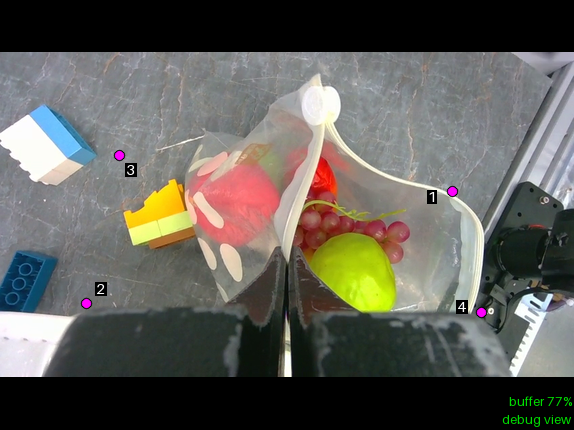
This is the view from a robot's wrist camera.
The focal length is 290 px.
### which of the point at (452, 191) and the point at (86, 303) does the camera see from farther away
the point at (452, 191)

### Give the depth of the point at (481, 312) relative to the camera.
14.9 inches

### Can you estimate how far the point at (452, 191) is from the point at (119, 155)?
17.1 inches

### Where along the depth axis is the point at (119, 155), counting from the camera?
13.9 inches

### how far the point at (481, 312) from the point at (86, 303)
19.2 inches

